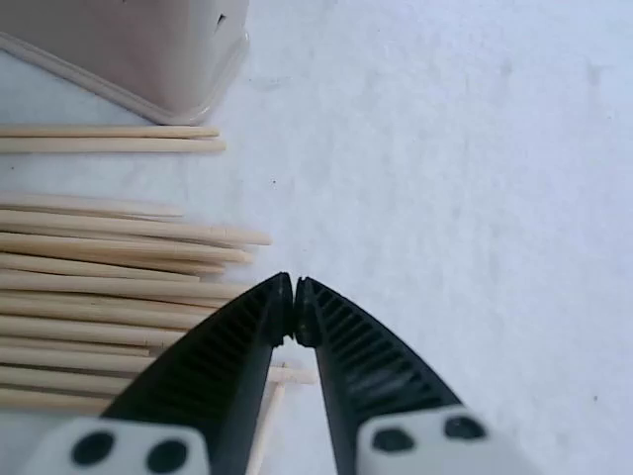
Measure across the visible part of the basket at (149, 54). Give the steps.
True size ≈ 8.7 cm
Opposite edges: (30, 62), (241, 62)
Apparent size = 241 - 30 = 211 px
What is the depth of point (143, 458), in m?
0.071
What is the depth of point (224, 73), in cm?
19.7
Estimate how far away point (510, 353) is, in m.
0.188
